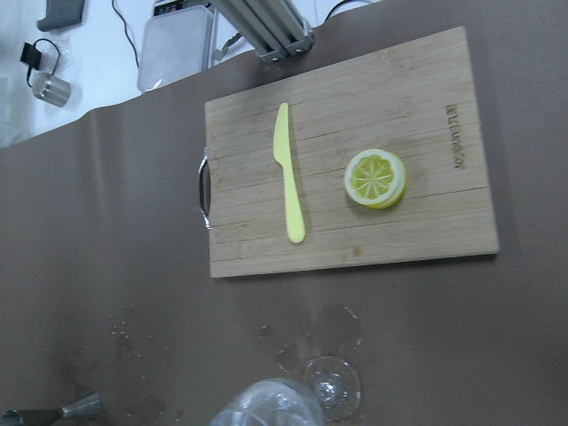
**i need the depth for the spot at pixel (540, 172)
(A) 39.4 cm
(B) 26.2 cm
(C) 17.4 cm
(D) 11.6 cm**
(A) 39.4 cm

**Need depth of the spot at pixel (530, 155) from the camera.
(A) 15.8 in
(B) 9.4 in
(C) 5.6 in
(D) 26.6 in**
(A) 15.8 in

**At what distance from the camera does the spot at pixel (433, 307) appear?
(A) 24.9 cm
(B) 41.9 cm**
(B) 41.9 cm

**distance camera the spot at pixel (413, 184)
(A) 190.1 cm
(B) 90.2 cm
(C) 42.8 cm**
(C) 42.8 cm

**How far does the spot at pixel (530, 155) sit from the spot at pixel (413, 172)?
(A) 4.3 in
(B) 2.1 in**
(A) 4.3 in

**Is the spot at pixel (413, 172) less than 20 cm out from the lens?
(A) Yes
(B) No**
(B) No

